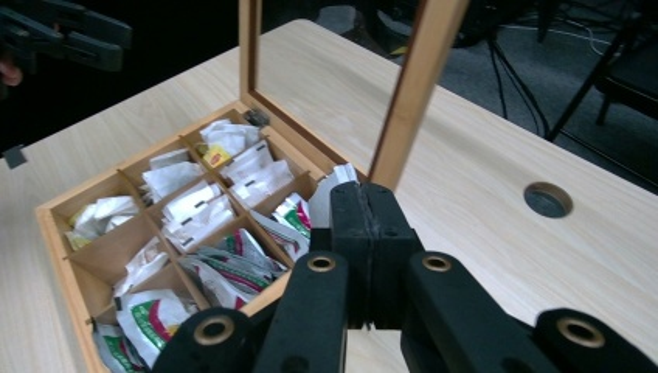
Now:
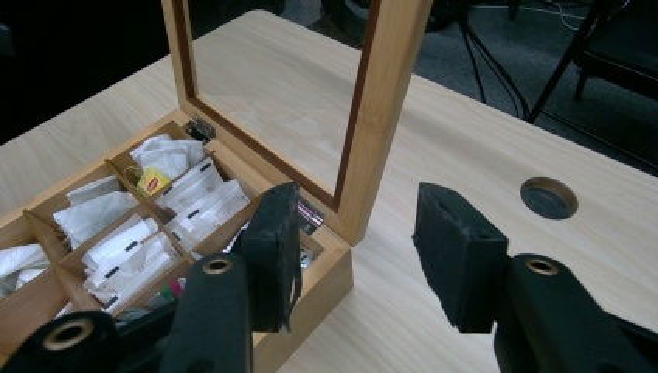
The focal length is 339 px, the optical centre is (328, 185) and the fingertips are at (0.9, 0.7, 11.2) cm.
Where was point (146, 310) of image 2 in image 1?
[214, 248]
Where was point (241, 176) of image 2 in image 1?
[290, 157]
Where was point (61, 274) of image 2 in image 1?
[149, 219]
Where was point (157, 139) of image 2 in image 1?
[221, 122]
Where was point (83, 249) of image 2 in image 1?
[162, 203]
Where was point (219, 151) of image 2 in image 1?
[272, 136]
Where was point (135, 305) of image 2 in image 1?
[207, 244]
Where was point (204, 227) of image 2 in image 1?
[256, 195]
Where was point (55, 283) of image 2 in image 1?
[141, 227]
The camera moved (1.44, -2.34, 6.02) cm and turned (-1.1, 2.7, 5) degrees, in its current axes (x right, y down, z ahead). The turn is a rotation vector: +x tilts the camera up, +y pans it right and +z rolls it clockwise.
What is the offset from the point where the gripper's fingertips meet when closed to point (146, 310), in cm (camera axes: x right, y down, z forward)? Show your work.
In image 1: (214, 248)
Lens distortion: small
Corrected for the turn = (214, 248) rotated by (1.1, -2.7, -5) degrees = (202, 253)
Shift in y = 253 - 310 = -57 px
Pixels from centre = 253 - 185 = 68 px
Depth = (focal length · move down - pixels from centre · move ahead) / shift = (339 · (-2.34) - 68 · 6.02) / (-57) = (-793.26 - 409.36) / (-57) = -1202.62 / (-57) = 21.1 cm
Right of the camera = (x - centre x) · depth / focal length = (146 - 328) · 21.1 / 339 = -11.3 cm
Down from the camera = (y - centre y) · depth / focal length = (310 - 185) · 21.1 / 339 = 7.8 cm
From the fingertips = (right, down, depth) - fingertips = (-11.3, 7.8, 21.1) - (0.9, 0.7, 11.2) = (-12.2, 7.1, 9.9) cm
Between the fingers? no
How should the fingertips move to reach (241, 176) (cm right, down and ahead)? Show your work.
In image 1: (290, 157)
Lens distortion: small
Corrected for the turn = (290, 157) rotated by (1.1, -2.7, -5) degrees = (271, 154)
Shift in x = 271 - 241 = 30 px
Pixels from centre = 271 - 328 = -57 px
Depth = (focal length · move right - pixels from centre · move ahead) / shift = (339 · 1.44 - (-57) · 6.02) / 30 = (488.16 - (-343.14)) / 30 = 831.3 / 30 = 27.7 cm
Right of the camera = (x - centre x) · depth / focal length = (241 - 328) · 27.7 / 339 = -7.1 cm
Down from the camera = (y - centre y) · depth / focal length = (176 - 185) · 27.7 / 339 = -0.7 cm
From the fingertips = (right, down, depth) - fingertips = (-7.1, -0.7, 27.7) - (0.9, 0.7, 11.2) = (-8.0, -1.4, 16.5) cm
Between the fingers? no
